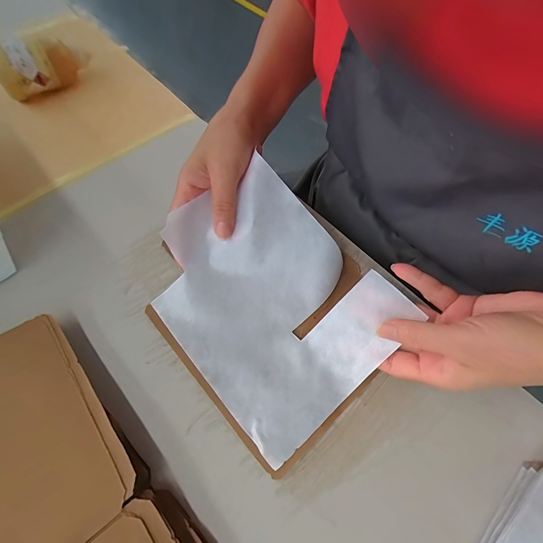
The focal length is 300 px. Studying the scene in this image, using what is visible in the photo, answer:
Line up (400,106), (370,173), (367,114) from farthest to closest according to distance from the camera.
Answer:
(370,173)
(367,114)
(400,106)

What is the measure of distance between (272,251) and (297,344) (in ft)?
0.305

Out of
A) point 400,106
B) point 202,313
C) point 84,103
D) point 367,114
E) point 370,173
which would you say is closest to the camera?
point 400,106

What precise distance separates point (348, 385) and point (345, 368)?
1.4 cm

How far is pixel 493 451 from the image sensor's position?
245mm

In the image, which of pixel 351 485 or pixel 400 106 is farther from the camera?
pixel 351 485

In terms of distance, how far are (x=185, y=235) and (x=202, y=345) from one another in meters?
0.106

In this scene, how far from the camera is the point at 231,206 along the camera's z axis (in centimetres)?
28.2

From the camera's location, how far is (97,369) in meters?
0.269

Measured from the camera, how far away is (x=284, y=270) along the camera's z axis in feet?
0.986

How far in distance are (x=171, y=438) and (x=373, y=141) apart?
28.7 cm

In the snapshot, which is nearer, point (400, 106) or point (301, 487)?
point (400, 106)

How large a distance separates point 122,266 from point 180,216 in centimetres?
9.0

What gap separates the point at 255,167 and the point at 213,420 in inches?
8.92

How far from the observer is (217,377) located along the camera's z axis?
267mm

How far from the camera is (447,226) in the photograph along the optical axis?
0.778ft

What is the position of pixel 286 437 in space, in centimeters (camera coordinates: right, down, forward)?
(1.2, 13.4, 24.3)

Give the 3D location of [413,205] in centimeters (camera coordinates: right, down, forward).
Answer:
(11.5, -5.3, 24.4)

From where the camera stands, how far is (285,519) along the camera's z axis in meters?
0.223

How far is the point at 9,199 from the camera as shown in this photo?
551 mm

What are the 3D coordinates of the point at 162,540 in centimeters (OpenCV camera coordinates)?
(-7.3, 17.9, 20.1)

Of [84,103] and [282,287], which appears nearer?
[282,287]

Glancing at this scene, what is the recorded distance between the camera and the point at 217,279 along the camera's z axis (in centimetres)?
30.1
